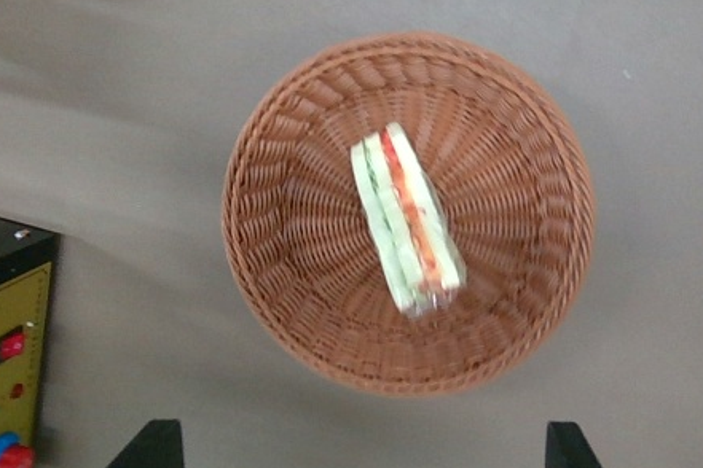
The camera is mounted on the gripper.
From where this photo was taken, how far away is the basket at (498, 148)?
Around 50.8 centimetres
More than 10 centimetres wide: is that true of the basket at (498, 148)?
Yes
